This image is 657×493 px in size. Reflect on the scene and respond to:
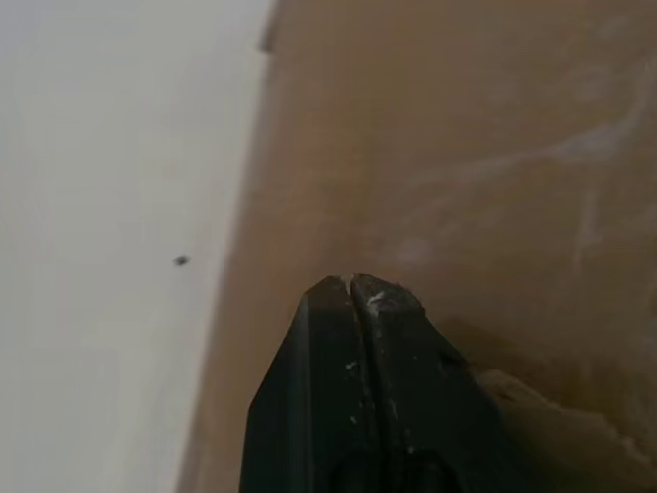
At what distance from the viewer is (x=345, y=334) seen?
0.239ft

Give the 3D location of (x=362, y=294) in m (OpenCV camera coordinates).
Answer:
(0.006, 0.008, 0.086)

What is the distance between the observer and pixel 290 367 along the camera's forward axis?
0.070 meters

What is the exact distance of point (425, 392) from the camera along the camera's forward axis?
0.065 m

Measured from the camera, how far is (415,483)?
61 millimetres

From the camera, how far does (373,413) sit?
0.064m

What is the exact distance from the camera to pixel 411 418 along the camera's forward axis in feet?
0.204

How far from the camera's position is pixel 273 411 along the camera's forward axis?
0.065 metres

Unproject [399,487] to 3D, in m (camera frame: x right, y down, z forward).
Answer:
(0.008, 0.028, 0.062)

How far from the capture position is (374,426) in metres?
0.063

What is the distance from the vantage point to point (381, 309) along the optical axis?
0.260 feet
